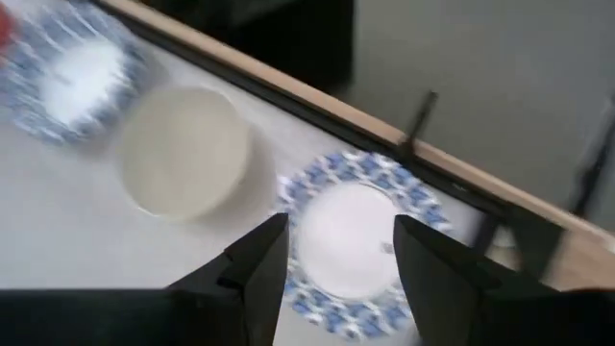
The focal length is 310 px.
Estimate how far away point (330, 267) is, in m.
0.359
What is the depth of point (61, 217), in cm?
40.4
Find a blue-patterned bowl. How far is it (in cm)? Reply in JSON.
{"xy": [73, 66], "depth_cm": 44.5}
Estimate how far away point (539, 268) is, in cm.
31.7
